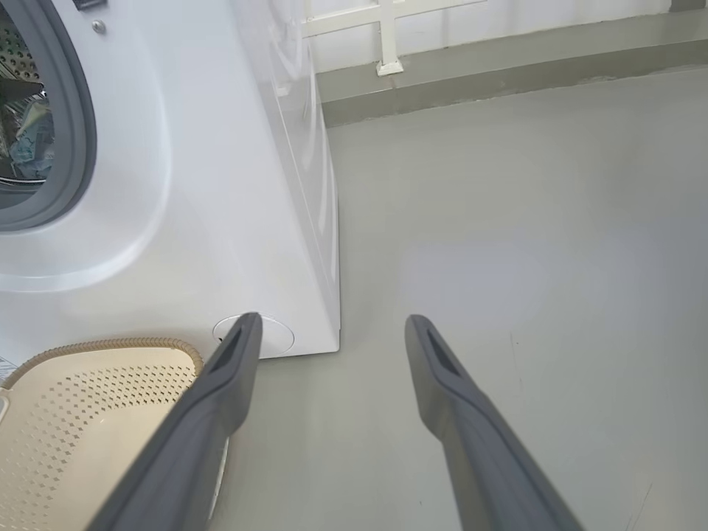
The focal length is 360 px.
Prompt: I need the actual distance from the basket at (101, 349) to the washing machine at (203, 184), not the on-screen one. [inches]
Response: roughly 11.4 in

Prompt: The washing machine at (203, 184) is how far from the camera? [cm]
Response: Somewhere near 29.2 cm.

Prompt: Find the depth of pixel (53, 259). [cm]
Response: Pixel (53, 259) sits about 36.7 cm away.

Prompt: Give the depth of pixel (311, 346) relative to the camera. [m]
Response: Depth: 0.485 m.

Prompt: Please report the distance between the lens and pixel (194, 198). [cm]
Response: Depth: 30.2 cm.

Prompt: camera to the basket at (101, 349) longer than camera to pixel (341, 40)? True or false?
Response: False.

